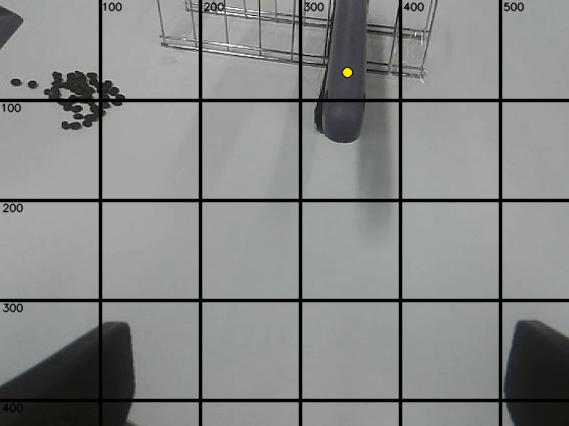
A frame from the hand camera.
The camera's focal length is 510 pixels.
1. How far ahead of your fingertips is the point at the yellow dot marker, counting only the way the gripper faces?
25.2 cm
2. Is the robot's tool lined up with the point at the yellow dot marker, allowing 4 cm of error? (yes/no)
no
